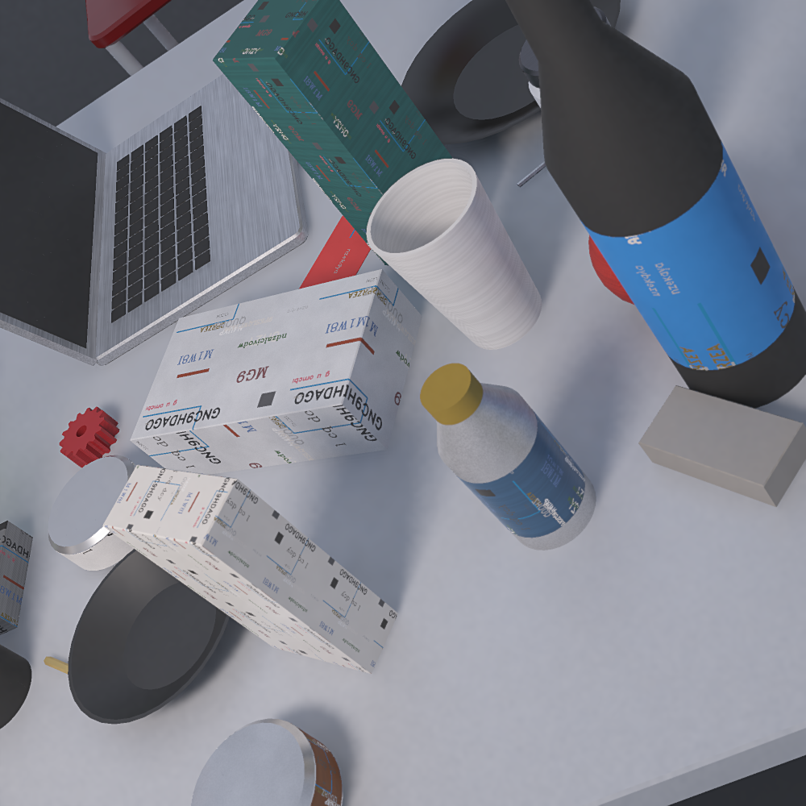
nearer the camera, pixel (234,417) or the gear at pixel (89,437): pixel (234,417)
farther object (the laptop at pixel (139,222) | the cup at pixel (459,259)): laptop
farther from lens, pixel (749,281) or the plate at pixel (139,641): plate at pixel (139,641)
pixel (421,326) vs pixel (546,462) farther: pixel (421,326)
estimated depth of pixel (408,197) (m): 0.765
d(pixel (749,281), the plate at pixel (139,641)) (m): 0.470
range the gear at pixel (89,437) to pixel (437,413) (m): 0.452
